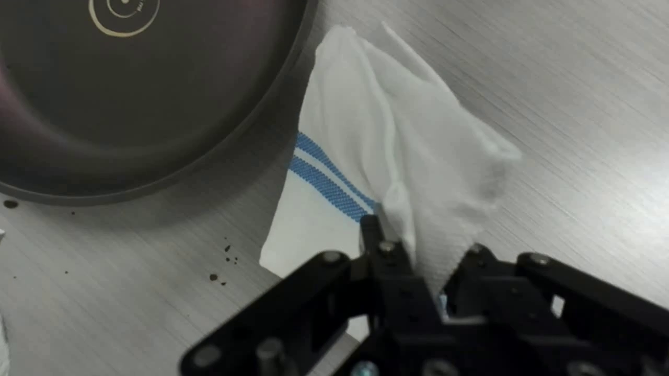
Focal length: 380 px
Range to the towel @ (360, 156)? -> 159 millimetres
Going by depth from the camera, is pixel (373, 85) the nearer one relative to pixel (237, 282)? (Y/N) -> Y
Has pixel (67, 49) got more than 600 millimetres of space between it and the camera? (Y/N) -> N
Is pixel (284, 158) out past 200 millimetres from the camera? (Y/N) -> Y
How far from pixel (284, 158) is the towel @ (360, 156)? -> 140 millimetres
Is pixel (533, 254) nearer to the camera than pixel (25, 108), or the other way round? -> Pixel (533, 254)
I'd like the distance from the camera to pixel (442, 193). -> 136 millimetres
